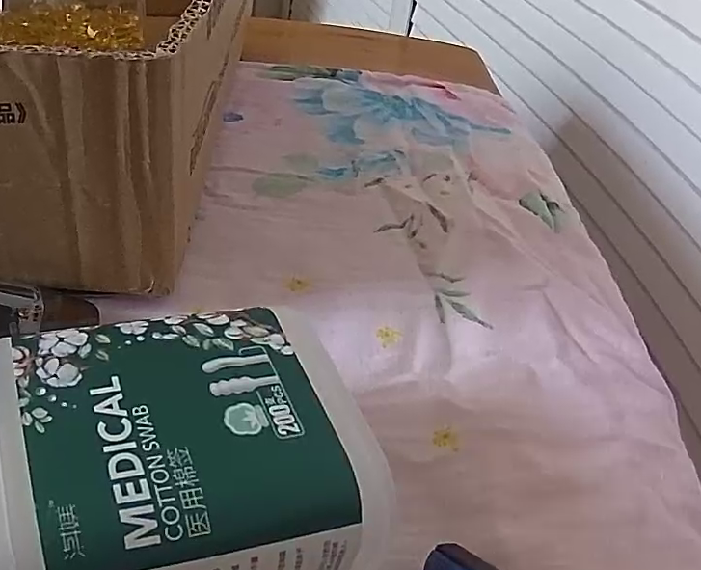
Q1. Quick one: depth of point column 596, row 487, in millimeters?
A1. About 173 mm

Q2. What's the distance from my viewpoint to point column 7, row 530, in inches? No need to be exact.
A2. About 4 in

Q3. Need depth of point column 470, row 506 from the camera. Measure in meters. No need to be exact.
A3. About 0.16 m

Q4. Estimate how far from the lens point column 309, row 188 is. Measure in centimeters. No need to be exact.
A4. About 27 cm

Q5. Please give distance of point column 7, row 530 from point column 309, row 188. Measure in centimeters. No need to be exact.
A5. About 19 cm

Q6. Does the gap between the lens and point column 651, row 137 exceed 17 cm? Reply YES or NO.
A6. YES

